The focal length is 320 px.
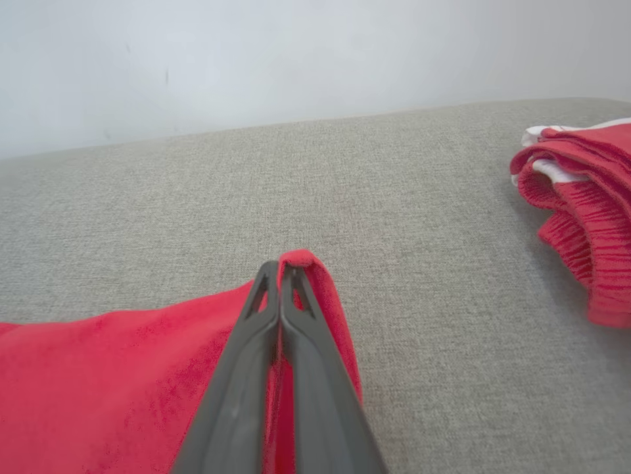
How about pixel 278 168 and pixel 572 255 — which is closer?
pixel 572 255

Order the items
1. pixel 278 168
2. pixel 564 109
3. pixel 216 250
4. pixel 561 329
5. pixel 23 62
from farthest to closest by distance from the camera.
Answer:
pixel 23 62, pixel 564 109, pixel 278 168, pixel 216 250, pixel 561 329

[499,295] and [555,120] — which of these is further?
[555,120]

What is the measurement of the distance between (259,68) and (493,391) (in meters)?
0.408

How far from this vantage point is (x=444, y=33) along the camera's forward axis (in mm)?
387

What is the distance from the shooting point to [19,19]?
34.6cm

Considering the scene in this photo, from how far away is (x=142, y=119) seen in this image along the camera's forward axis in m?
0.437

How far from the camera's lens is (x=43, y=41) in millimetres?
363

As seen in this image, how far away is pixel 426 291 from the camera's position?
15.4 cm

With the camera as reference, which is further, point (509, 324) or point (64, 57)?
point (64, 57)

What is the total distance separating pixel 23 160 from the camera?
0.956ft

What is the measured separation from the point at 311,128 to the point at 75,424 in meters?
0.250

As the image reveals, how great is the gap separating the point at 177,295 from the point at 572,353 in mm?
178

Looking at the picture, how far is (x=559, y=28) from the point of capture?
38.6cm

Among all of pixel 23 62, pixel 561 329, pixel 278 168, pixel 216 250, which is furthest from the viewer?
pixel 23 62

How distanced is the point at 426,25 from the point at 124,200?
367 mm

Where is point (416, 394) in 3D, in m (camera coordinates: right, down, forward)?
(0.039, 0.061, 0.123)

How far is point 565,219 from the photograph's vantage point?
0.153 metres

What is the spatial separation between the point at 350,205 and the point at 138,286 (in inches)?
5.05

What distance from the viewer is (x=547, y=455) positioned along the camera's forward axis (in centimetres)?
10.8

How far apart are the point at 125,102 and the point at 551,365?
50.7cm

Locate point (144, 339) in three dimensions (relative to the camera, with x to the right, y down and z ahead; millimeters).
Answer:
(-80, 47, 141)

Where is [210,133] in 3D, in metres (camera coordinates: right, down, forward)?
(-0.095, -0.092, 0.291)
